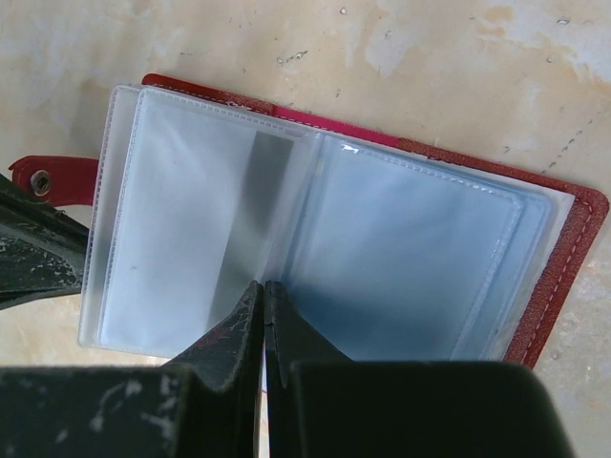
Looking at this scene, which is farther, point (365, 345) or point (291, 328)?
point (365, 345)

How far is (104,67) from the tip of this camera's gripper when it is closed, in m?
0.121

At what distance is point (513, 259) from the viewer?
12.3 cm

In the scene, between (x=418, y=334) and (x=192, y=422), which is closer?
(x=192, y=422)

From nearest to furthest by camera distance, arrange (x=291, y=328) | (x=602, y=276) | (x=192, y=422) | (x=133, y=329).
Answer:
(x=192, y=422) < (x=291, y=328) < (x=602, y=276) < (x=133, y=329)

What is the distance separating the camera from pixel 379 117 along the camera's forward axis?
0.135 meters

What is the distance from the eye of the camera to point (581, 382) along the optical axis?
12.3cm

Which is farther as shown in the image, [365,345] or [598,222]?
[365,345]

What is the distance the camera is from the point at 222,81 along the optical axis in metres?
0.154

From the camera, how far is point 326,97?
14.1 centimetres

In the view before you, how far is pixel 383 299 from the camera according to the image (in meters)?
0.135

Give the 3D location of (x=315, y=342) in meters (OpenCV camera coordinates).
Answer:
(0.002, 0.025, 0.090)

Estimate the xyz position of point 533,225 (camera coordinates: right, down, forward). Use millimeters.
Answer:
(64, -1, 121)

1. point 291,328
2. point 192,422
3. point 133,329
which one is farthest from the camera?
point 133,329

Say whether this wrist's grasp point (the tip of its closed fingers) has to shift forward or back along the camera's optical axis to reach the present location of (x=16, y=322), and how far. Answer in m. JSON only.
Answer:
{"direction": "forward", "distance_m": 0.070}

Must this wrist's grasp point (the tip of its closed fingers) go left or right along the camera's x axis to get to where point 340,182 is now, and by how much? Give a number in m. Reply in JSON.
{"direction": "right", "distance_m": 0.025}

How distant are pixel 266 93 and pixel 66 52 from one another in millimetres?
107

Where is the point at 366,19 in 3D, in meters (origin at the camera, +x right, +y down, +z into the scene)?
(0.019, -0.067, 0.133)

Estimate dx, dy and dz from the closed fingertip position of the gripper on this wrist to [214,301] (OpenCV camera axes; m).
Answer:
(-0.019, 0.005, 0.000)

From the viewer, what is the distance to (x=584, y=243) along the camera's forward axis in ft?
0.389

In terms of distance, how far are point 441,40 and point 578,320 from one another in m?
0.090

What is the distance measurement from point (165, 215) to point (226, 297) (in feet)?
0.120

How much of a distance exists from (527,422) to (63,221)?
0.143 m

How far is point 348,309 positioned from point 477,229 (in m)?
0.047

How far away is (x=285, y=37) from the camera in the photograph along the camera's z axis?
0.143 m

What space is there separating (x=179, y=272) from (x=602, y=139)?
0.437ft

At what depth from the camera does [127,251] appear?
13.9 centimetres
